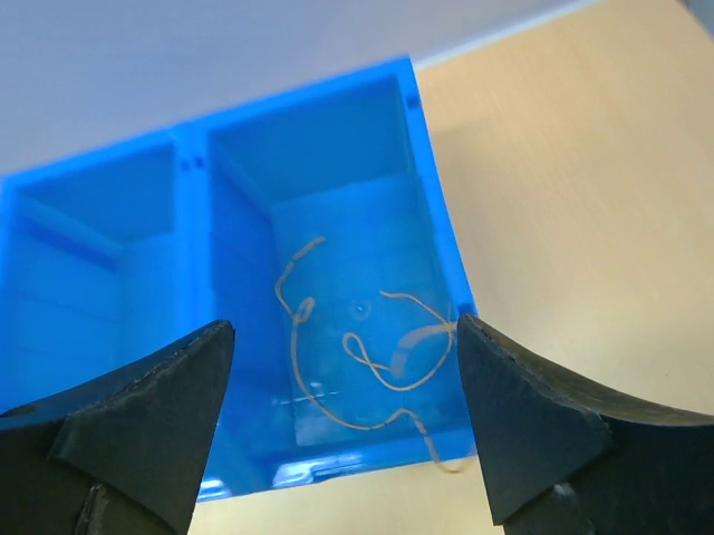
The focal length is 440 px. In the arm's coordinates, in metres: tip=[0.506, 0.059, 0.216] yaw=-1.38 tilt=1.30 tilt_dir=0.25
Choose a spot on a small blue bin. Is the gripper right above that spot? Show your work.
Small blue bin: pixel (157, 234)
Going straight down, the gripper lands at: (410, 400)
Error right in the image ≈ -0.216 m
Error up in the image ≈ 0.150 m
Image right, in the arm's axes = (cos(yaw), sin(yaw)) = (cos(-1.38), sin(-1.38)) = (0.190, -0.982)
Image up, in the arm's axes = (-sin(yaw), cos(yaw)) = (0.982, 0.190)
Move = error right · image right + error up · image up = -0.216 · (0.190, -0.982) + 0.150 · (0.982, 0.190) = (0.106, 0.241) m
Target = tip + move = (0.506, 0.059) + (0.106, 0.241) = (0.612, 0.300) m
Distance to move = √(0.106² + 0.241²) = 0.263 m
Lined up (within 0.02 m)? 0.263 ≥ 0.02, so no
